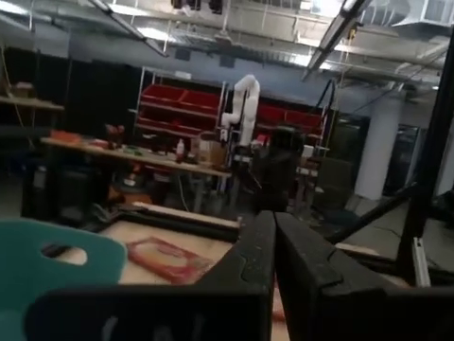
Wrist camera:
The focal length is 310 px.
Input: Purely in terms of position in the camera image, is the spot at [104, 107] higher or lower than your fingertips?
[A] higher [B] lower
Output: [A]
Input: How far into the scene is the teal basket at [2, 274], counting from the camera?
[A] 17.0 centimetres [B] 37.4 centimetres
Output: [B]
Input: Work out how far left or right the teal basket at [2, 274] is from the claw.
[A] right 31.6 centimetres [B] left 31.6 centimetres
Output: [B]
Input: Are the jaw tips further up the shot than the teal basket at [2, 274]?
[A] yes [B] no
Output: [A]
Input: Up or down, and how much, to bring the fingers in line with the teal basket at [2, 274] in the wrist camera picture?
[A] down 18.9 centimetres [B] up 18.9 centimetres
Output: [A]
